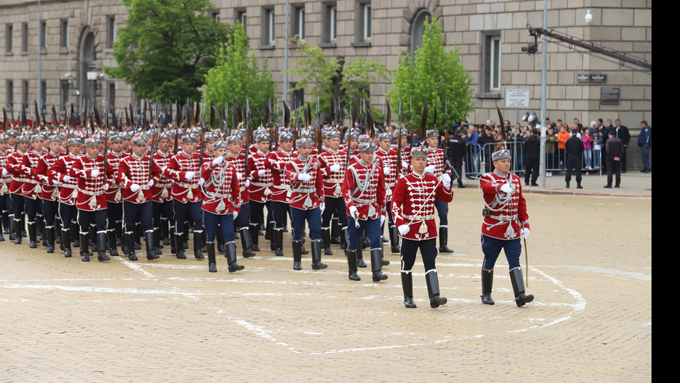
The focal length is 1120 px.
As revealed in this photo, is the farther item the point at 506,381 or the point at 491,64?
the point at 491,64

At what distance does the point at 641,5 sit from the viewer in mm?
34082

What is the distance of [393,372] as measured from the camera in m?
9.36

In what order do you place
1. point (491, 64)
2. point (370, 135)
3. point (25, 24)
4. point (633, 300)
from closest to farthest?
point (633, 300), point (370, 135), point (491, 64), point (25, 24)

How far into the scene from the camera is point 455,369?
31.0 ft

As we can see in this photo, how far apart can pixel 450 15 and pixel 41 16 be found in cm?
3299

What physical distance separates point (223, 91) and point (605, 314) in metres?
27.0

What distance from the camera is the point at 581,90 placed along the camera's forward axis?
111 ft

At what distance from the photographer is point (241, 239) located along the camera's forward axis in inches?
659

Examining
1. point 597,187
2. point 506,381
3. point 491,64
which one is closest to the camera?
point 506,381

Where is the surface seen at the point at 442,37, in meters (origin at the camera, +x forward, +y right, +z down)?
(33.59, 3.06, -4.60)

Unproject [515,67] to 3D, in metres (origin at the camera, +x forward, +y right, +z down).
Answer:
(35.82, 5.61, -3.94)

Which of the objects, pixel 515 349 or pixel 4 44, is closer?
pixel 515 349

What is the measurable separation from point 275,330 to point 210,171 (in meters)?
4.66

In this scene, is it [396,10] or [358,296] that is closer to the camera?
[358,296]

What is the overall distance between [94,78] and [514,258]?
43.3 metres

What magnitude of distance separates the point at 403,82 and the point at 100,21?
93.9ft

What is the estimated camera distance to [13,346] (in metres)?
10.2

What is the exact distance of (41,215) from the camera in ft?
61.5

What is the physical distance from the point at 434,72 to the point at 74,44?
32.0 metres

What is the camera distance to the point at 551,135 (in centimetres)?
3202

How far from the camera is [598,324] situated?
1140 centimetres

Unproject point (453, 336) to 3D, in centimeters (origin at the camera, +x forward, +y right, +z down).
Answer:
(1088, 110, 140)
